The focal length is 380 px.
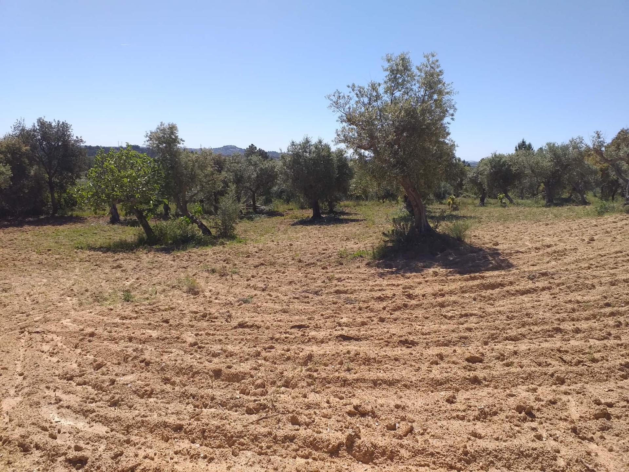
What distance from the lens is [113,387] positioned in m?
4.80

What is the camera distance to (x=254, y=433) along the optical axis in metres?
3.93

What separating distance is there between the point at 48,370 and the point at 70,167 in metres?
23.4

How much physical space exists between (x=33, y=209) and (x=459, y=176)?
27.7m

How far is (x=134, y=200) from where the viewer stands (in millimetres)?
15172

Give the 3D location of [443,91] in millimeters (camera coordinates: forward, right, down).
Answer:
(11758, 4002, -4459)

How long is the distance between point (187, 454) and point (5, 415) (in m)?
2.39

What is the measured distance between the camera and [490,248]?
1073 centimetres

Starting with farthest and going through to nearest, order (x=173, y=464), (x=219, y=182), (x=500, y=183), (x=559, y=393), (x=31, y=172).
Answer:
(x=500, y=183)
(x=31, y=172)
(x=219, y=182)
(x=559, y=393)
(x=173, y=464)

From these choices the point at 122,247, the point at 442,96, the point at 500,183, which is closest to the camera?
the point at 442,96

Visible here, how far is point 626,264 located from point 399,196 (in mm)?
10710

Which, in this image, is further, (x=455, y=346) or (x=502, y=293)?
(x=502, y=293)

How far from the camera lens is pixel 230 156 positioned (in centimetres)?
3322

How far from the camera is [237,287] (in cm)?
874

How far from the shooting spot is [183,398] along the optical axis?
14.9 feet

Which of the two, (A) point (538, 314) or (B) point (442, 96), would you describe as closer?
(A) point (538, 314)

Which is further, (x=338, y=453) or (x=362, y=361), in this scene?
(x=362, y=361)

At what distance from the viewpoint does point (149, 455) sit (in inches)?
145

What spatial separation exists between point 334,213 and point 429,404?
21857mm

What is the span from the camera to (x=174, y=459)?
3641mm

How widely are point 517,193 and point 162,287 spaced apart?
1423 inches

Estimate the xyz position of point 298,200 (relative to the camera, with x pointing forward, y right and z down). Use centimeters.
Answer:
(2522, -103, -238)

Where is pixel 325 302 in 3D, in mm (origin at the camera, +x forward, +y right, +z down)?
(7535, 218, 1323)
